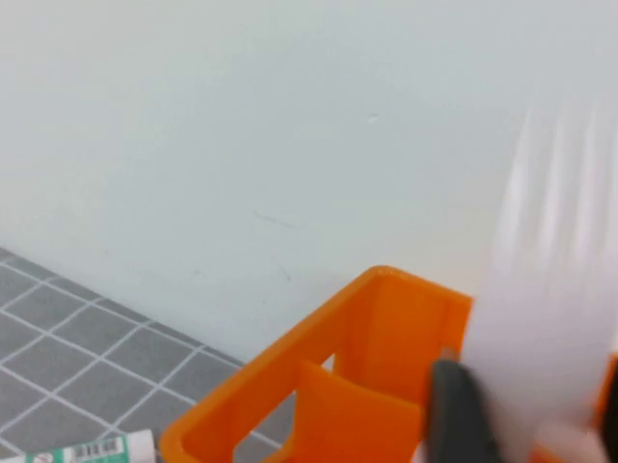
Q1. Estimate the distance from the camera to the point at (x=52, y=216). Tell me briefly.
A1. Somewhere near 0.475 meters.

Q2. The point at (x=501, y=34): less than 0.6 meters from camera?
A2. Yes

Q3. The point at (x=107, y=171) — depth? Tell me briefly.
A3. Roughly 0.423 meters.

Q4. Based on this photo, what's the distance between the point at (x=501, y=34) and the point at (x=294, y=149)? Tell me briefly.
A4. Somewhere around 0.127 meters.

